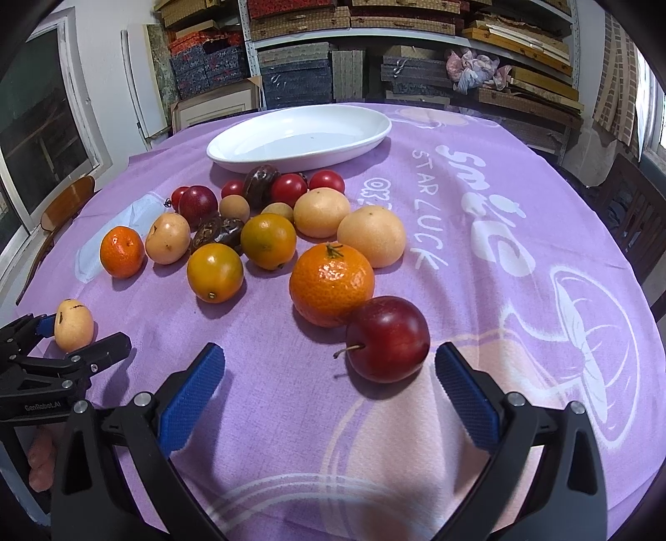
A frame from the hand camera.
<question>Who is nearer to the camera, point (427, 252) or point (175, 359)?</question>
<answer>Point (175, 359).</answer>
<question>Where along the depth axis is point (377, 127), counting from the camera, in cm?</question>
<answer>31.1 centimetres.</answer>
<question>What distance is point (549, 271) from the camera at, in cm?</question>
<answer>14.9 centimetres.</answer>
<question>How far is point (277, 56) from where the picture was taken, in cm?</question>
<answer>99.4 centimetres.</answer>
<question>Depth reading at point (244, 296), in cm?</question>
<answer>16.2 centimetres.</answer>
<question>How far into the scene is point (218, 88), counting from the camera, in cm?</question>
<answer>108.2 centimetres.</answer>
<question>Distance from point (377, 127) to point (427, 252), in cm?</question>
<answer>23.7 centimetres.</answer>
